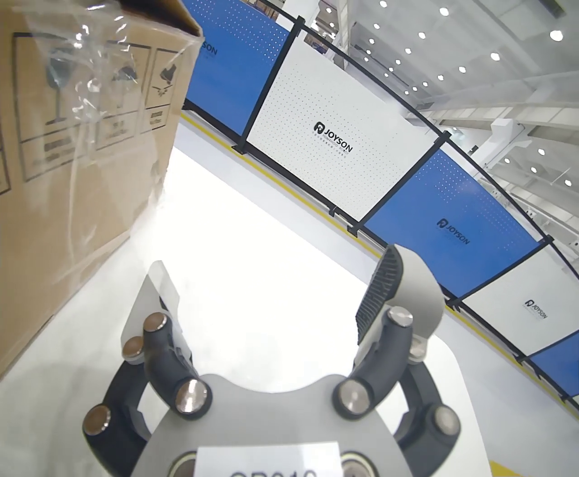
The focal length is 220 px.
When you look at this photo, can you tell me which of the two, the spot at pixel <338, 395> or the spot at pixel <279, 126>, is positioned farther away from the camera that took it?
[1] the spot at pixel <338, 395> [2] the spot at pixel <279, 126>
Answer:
[2] the spot at pixel <279, 126>
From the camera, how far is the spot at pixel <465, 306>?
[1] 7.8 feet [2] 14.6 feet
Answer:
[1] 7.8 feet
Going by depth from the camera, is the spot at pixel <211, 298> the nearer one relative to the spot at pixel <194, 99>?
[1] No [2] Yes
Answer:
[2] Yes
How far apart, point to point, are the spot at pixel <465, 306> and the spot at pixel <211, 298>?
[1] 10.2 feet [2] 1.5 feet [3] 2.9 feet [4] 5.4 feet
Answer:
[1] 10.2 feet
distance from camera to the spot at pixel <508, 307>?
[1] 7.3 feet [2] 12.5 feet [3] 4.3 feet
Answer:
[1] 7.3 feet
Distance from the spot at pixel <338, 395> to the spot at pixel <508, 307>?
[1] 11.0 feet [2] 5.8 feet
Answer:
[1] 11.0 feet
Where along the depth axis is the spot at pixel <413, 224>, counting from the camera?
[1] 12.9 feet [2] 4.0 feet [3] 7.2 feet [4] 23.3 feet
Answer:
[3] 7.2 feet
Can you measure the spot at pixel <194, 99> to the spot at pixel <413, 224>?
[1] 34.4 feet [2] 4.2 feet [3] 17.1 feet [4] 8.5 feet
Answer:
[4] 8.5 feet
